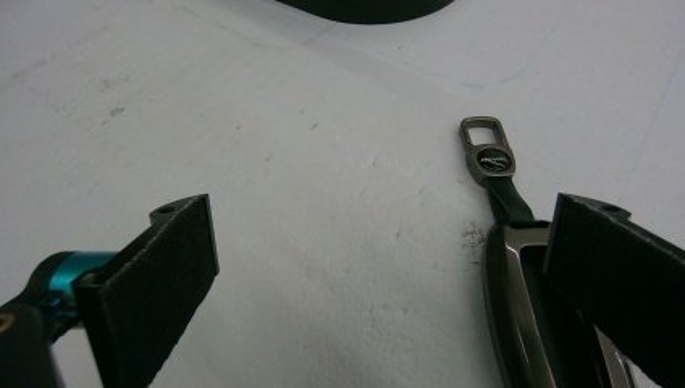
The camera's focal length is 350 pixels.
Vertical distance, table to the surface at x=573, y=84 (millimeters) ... 0
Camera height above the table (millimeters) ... 143
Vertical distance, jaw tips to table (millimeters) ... 44
